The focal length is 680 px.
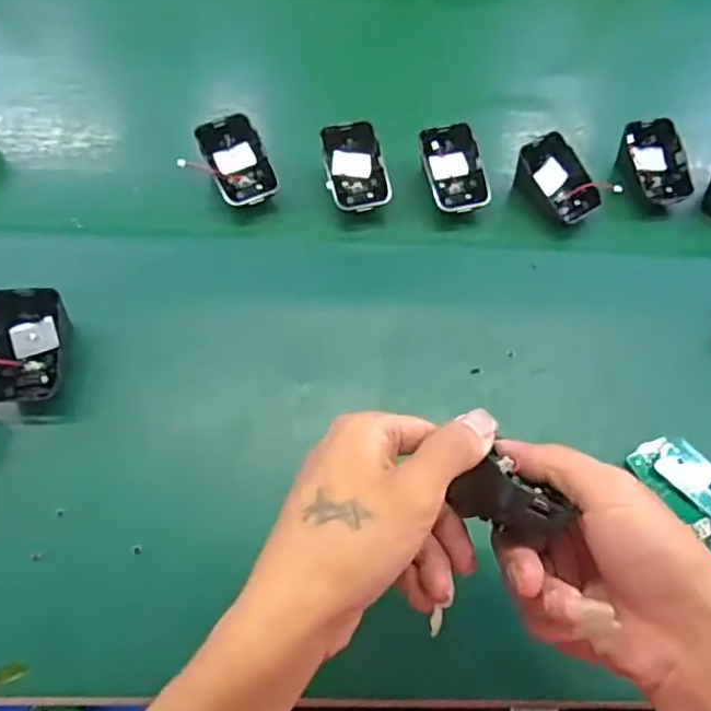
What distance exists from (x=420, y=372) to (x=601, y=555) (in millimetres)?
199

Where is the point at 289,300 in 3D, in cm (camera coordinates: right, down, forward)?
(-4.6, -3.9, 48.9)

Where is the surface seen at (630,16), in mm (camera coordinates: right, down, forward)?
(333, -410, 799)

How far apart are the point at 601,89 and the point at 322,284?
560 mm

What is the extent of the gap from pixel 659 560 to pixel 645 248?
11.97 inches

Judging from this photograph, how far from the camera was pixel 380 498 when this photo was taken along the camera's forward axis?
265 mm

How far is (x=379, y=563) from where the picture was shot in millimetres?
253

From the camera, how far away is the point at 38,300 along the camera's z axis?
0.44 m

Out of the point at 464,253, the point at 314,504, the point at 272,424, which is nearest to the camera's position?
the point at 314,504

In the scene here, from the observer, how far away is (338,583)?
0.25m

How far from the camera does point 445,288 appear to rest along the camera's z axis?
1.618 feet

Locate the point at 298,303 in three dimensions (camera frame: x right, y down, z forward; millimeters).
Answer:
(-40, -37, 487)

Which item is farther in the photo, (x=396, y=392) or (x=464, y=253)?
(x=464, y=253)

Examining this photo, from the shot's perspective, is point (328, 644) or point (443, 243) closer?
point (328, 644)

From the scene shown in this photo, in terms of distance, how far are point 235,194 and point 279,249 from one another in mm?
54

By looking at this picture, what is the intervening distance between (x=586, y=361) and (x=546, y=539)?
0.583 ft

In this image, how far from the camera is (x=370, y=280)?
498 mm

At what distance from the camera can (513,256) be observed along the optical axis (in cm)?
50.5

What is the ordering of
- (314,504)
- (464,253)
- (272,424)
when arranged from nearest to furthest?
(314,504)
(272,424)
(464,253)

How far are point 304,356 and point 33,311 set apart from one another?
17.1 centimetres

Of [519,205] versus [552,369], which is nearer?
[552,369]

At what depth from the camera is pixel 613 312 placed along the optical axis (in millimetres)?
474

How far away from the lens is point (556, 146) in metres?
0.52
